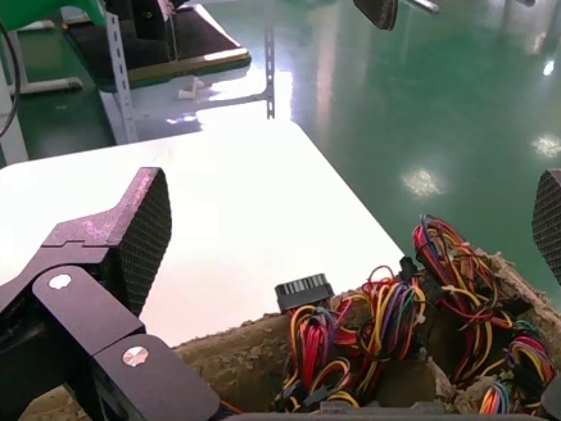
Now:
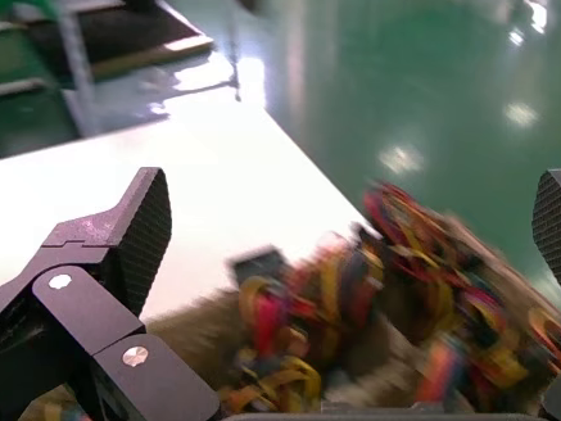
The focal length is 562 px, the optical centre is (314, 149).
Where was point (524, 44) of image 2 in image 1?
[556, 75]
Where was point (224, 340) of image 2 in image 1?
[262, 362]
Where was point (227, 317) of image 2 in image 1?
[268, 340]
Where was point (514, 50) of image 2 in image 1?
[545, 80]
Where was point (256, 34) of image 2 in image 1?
[290, 48]
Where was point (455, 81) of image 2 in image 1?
[485, 108]
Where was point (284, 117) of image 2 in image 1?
[314, 133]
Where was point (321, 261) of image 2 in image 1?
[369, 294]
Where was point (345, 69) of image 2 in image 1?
[376, 89]
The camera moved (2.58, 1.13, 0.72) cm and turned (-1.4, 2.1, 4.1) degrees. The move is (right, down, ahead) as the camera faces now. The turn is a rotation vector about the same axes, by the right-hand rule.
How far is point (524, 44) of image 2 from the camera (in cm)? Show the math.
In image 1: (556, 75)
Lens distortion: small
Without the rotation = (556, 75) rotated by (1.4, -2.1, -4.1) degrees = (527, 46)
Disparity in x = 527 − 524 = 3 px, too small to triangulate
Depth by eye ≈ 282.9 cm
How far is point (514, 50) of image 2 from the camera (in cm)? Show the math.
In image 1: (545, 80)
Lens distortion: small
Without the rotation = (545, 80) rotated by (1.4, -2.1, -4.1) degrees = (516, 52)
Disparity in x = 516 − 514 = 2 px, too small to triangulate
Depth by eye ≈ 278.1 cm
